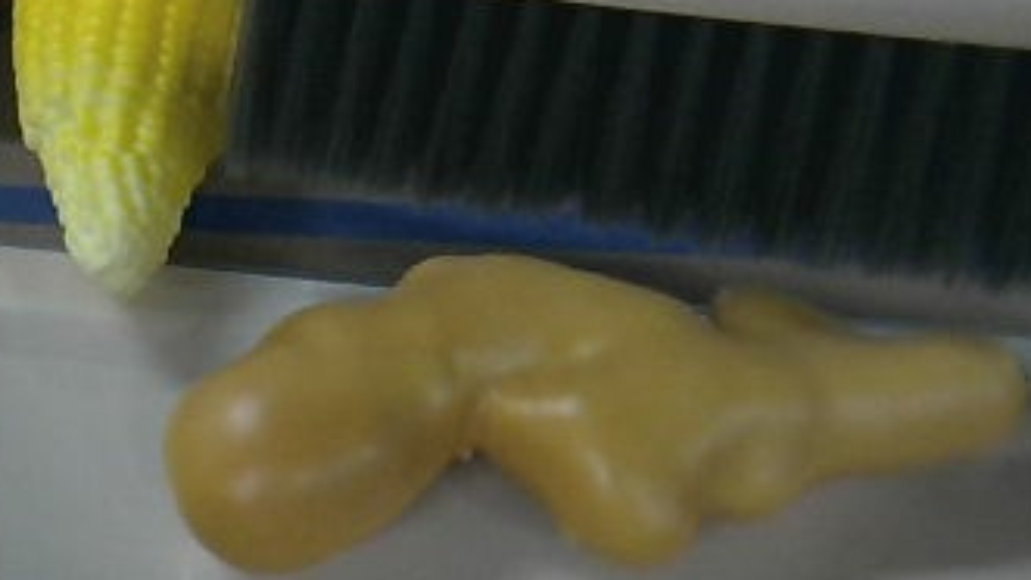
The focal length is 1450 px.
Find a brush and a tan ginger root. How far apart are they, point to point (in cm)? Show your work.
Brush: pixel (873, 57), depth: about 20.5 cm
Tan ginger root: pixel (652, 416), depth: about 20.9 cm
Difference in the image plane: about 5.9 cm
Depth difference = 20.9 - 20.5 = 0.4 cm
Straight-line distance = sqrt(difference in the image plane^2 + depth difference^2) = sqrt(5.9^2 + 0.4^2) = 5.9 cm
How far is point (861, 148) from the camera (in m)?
0.211
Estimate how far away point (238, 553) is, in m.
0.217
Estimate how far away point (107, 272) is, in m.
0.241
